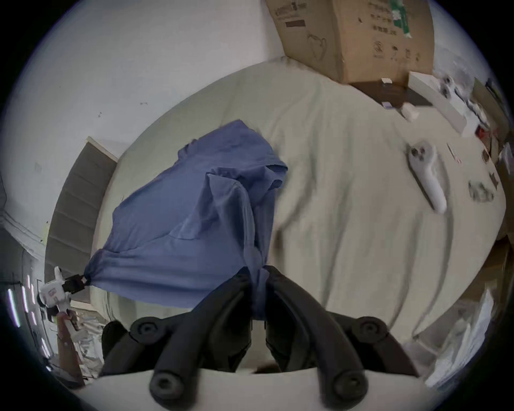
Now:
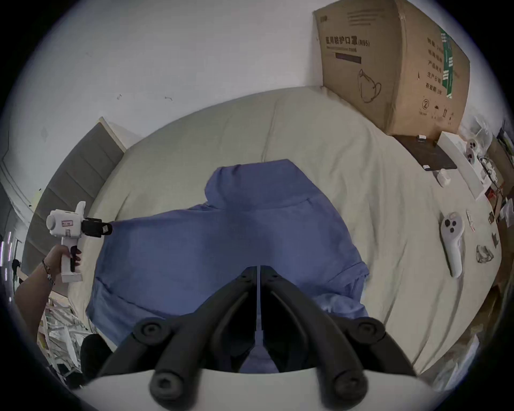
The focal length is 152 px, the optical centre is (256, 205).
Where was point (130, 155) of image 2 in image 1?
[121, 163]
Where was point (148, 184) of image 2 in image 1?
[137, 179]
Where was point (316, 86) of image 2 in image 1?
[277, 58]
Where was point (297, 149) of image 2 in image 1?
[246, 117]
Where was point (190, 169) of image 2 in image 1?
[166, 157]
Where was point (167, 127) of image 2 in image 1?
[149, 128]
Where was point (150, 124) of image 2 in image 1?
[134, 130]
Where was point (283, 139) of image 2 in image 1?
[236, 112]
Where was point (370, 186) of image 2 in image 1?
[311, 130]
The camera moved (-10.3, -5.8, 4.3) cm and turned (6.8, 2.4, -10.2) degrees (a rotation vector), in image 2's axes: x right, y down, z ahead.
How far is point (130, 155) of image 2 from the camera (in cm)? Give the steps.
Match in image 1: (121, 163)
Lens distortion: too large to triangulate
Depth ≈ 71.2 cm
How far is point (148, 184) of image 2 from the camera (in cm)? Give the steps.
Match in image 1: (137, 179)
Lens distortion: too large to triangulate
Depth ≈ 42.3 cm
